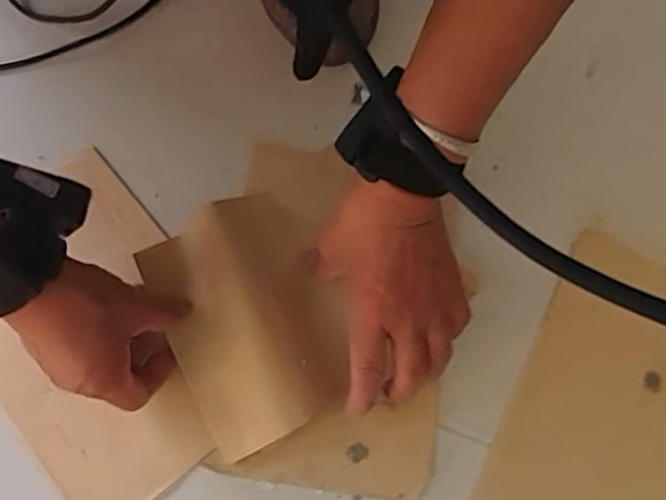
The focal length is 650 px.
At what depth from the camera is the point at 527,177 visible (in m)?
0.497

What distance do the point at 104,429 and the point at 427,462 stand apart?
0.222 m

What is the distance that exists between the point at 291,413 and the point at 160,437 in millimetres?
95

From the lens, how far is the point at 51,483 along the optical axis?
0.439 m

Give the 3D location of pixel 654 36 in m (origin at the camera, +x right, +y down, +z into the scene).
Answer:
(0.267, -0.177, 0.543)

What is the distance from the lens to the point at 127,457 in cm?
44.4

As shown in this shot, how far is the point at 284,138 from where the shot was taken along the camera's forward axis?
1.670ft

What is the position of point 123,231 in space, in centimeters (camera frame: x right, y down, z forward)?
(-15.7, -1.4, 48.9)

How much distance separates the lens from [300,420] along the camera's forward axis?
1.404 ft

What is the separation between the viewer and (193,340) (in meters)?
0.448

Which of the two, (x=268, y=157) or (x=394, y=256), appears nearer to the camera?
(x=394, y=256)

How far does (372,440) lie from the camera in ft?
1.462

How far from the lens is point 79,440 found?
446 mm

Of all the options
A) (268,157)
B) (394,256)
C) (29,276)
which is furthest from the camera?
(268,157)

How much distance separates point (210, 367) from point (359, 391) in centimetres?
10.5

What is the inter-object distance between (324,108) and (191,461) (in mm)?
281

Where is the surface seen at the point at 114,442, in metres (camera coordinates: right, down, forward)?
(-0.149, 0.131, 0.446)

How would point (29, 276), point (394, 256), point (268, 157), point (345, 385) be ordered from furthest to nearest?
point (268, 157) > point (345, 385) > point (394, 256) > point (29, 276)

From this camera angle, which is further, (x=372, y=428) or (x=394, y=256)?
(x=372, y=428)

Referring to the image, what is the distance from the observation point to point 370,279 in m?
0.394

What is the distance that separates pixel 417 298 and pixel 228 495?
7.31 inches

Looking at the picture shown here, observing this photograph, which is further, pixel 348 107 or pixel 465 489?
pixel 348 107

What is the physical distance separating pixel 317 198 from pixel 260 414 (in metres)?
0.166
